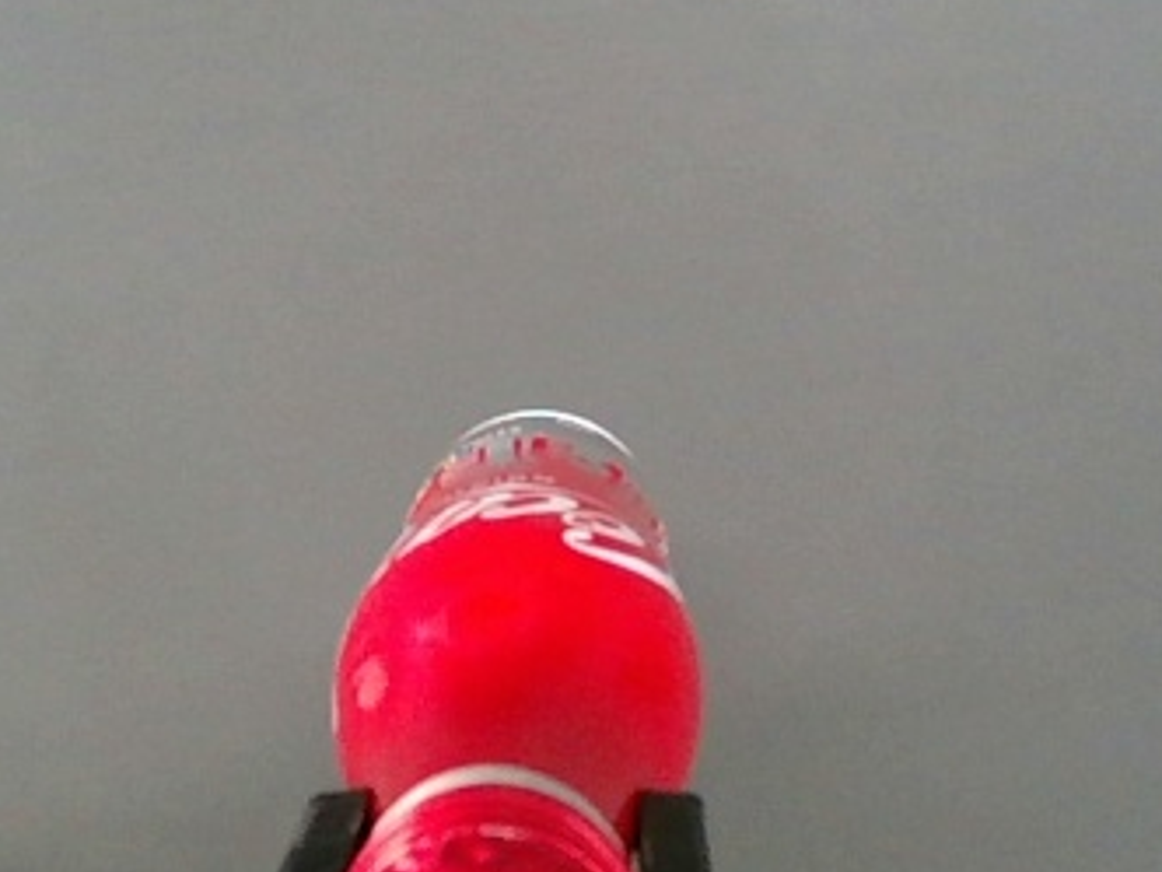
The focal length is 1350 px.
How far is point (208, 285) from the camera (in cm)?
61.3
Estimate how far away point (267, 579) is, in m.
0.634
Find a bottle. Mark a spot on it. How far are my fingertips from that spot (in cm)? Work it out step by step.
Where the fingertips would meet: pixel (488, 868), depth ~ 15.5 cm
Bottle: pixel (512, 691), depth ~ 15.1 cm
Ahead = object depth - fingertip depth = 15.1 - 15.5 = -0.4 cm
Right of the fingertips ~ 0.3 cm
Down from the fingertips ~ -2.1 cm
Distance = sqrt(ahead**2 + right**2 + down**2) = sqrt((-0.4)**2 + 0.3**2 + (-2.1)**2) = 2.2 cm
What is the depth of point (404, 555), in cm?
17.7
